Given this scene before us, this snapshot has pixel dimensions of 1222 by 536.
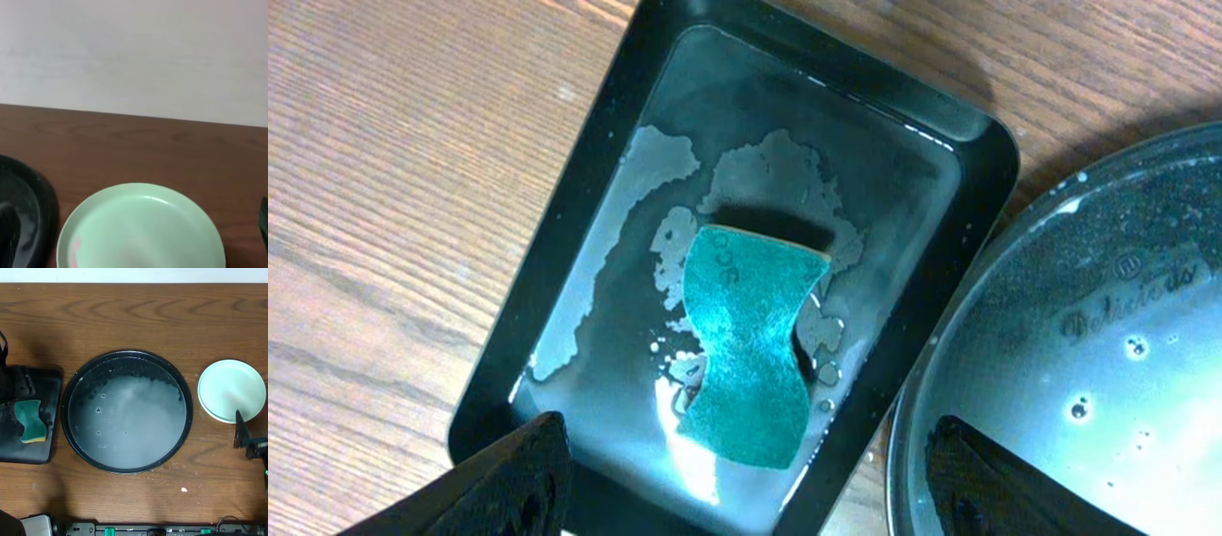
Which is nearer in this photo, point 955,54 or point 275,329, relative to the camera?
point 955,54

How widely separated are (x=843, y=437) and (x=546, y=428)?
0.202 meters

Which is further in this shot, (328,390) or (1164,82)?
(328,390)

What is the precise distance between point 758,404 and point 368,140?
0.259 m

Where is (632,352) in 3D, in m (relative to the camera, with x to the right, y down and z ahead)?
(-0.066, 0.048, 0.271)

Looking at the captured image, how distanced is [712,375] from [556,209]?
0.358 ft

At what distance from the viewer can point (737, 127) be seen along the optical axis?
258mm

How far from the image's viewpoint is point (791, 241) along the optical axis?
0.859 feet

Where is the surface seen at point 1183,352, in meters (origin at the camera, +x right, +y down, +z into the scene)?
(0.231, 0.045, 0.255)

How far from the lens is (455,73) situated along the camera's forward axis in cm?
26.2

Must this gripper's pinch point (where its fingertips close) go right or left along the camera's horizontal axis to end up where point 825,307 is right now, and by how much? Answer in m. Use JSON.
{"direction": "right", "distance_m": 0.042}

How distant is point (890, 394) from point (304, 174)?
0.342m

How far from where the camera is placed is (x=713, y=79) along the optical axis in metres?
0.256

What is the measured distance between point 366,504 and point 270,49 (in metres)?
0.267

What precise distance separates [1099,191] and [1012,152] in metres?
0.072

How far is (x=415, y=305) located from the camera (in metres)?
0.275

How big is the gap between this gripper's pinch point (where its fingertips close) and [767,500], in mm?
207

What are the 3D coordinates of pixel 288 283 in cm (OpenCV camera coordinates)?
(-26.7, 0.9, 27.7)

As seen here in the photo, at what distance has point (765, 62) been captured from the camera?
0.254 metres

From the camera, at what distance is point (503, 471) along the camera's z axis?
0.239ft

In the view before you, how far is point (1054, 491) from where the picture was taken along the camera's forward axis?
66 millimetres

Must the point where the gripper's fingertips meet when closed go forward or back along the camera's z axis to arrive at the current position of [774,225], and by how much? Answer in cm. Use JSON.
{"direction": "forward", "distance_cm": 16.7}

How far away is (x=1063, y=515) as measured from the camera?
6.0 cm

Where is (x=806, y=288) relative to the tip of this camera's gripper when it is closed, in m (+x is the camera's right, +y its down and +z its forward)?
(0.028, -0.024, 0.139)

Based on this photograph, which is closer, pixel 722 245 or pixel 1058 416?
pixel 722 245
